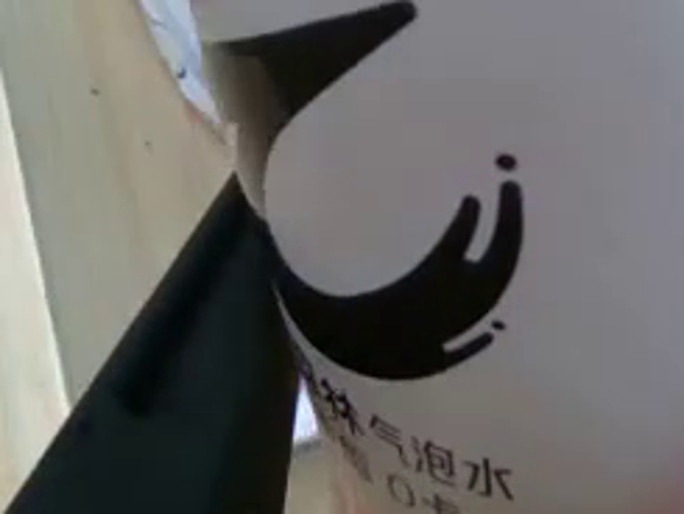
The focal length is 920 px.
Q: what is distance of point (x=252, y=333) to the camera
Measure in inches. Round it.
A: ~4 inches.
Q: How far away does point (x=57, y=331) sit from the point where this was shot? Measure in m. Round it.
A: ~0.31 meters.
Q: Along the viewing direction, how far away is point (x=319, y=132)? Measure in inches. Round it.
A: ~3 inches.
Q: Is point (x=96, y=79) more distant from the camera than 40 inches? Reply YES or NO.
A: NO.
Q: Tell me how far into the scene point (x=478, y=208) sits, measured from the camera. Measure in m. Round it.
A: ~0.07 meters.
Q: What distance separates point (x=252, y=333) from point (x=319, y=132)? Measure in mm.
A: ~28 millimeters.
